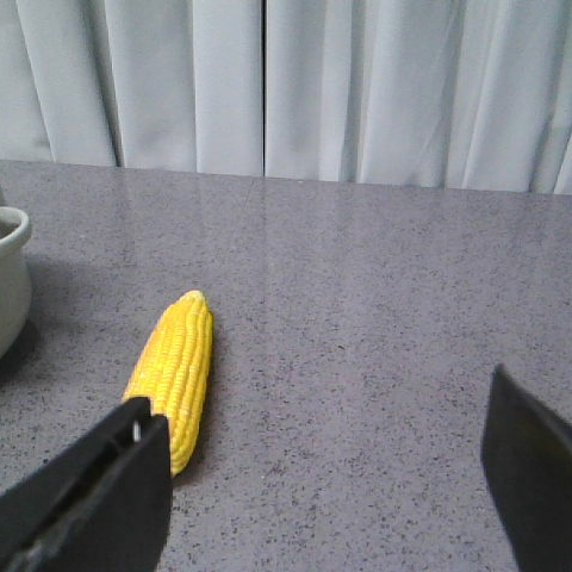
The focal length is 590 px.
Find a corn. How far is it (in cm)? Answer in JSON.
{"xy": [171, 370], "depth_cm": 38.1}
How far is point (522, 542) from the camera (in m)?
0.098
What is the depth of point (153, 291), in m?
0.541
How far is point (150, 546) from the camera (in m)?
0.106
